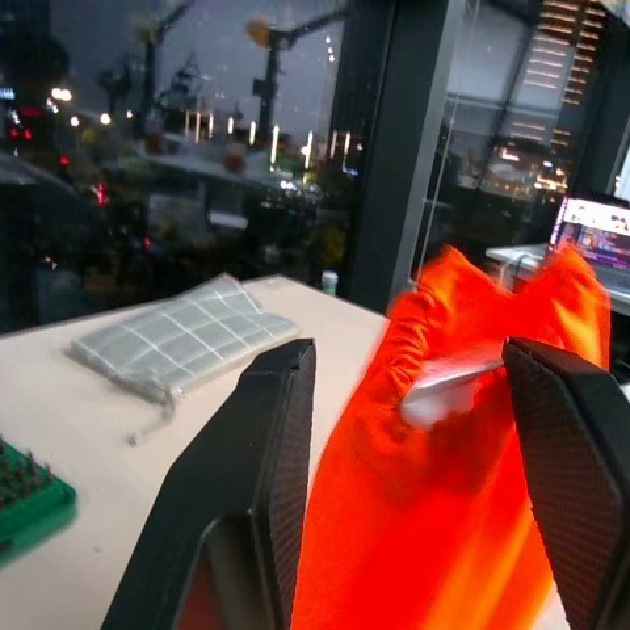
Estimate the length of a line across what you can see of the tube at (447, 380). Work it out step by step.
Physical size ≈ 1.3 cm
Endpoints: (424, 364), (473, 399)
Apparent size = √((473 − 424)² + (399 − 364)²) = 60 px
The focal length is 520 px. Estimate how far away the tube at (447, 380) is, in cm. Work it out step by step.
Distance = focal length × physical size / apparent size = 520 × 1.3 / 60 = 11.3 cm
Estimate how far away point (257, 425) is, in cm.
7.1
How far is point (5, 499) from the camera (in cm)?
31.0
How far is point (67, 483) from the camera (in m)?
0.336
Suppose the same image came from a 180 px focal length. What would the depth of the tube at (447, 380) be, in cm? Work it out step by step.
Distance = focal length × physical size / apparent size = 180 × 1.3 / 60 = 3.9 cm
